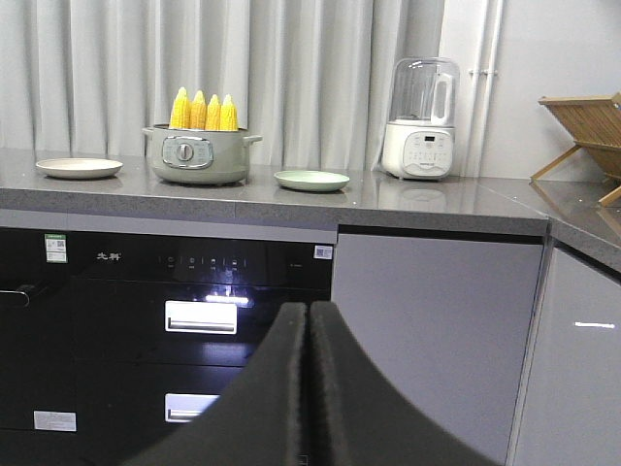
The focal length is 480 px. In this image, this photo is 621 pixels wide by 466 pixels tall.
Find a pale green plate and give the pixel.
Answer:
(310, 180)

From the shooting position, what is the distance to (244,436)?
65mm

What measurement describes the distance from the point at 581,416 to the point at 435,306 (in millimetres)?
341

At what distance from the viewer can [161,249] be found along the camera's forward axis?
107.7cm

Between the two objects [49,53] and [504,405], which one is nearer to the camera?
[504,405]

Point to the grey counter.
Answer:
[437,200]

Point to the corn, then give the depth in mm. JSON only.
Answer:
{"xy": [204, 110], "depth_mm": 1287}

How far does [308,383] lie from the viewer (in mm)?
103

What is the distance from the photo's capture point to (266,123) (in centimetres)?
164.8

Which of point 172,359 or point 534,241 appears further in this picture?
point 172,359

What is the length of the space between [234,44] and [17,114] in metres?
0.759

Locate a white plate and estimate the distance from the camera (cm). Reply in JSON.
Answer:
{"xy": [78, 169], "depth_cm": 114.2}

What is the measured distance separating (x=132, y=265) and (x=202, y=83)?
744mm

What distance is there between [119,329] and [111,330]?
0.020 metres

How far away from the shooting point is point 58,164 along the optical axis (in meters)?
1.244

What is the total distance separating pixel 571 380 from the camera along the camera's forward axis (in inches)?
37.97

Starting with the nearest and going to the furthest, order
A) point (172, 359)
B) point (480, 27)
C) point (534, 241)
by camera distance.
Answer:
1. point (534, 241)
2. point (172, 359)
3. point (480, 27)

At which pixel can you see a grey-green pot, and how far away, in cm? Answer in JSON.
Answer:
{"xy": [200, 155], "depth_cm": 112.1}

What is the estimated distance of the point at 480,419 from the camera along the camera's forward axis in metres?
1.191

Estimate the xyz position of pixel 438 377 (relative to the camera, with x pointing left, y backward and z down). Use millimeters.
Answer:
(-301, -1160, 377)

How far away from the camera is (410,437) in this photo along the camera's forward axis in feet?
0.218

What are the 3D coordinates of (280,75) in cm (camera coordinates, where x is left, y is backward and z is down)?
(9.7, -158.2, -46.4)
